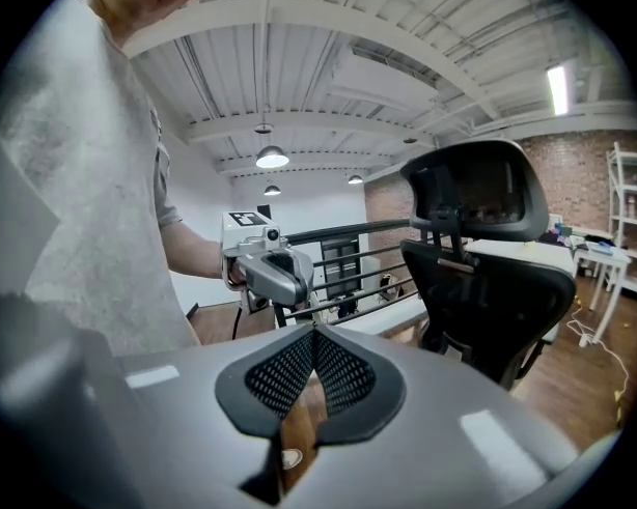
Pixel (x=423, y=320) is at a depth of 1.331 metres.
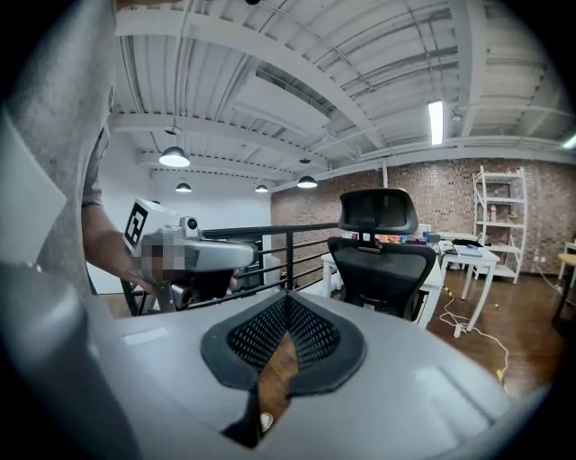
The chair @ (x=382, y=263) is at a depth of 0.535 metres.
